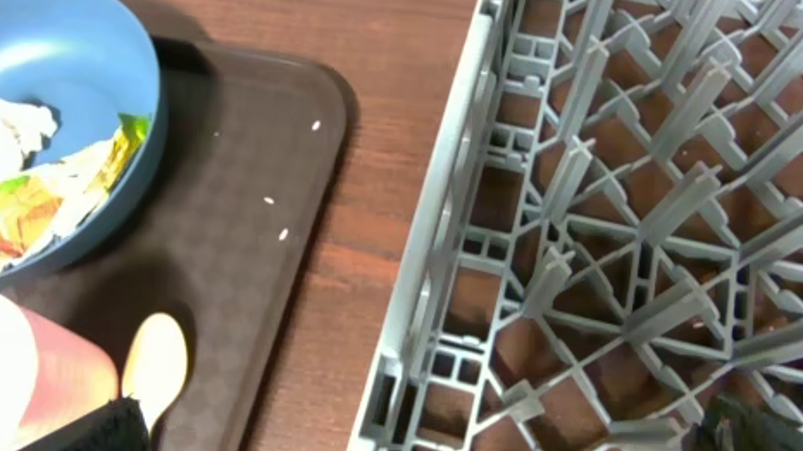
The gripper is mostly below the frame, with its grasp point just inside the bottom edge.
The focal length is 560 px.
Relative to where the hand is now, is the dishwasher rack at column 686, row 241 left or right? It's right for the dishwasher rack at column 686, row 241.
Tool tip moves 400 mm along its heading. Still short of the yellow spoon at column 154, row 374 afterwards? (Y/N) N.
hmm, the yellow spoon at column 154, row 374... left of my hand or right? From what I can see, left.
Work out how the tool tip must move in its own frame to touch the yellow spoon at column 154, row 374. The TCP reaches the yellow spoon at column 154, row 374 after a tool-frame translation of 13.7 cm to the left, 11.6 cm down and 16.6 cm forward.
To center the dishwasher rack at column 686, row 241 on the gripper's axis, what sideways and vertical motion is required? Move the gripper 14.4 cm to the right and 5.2 cm down.
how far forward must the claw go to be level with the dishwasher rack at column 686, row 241 Approximately 19.7 cm.
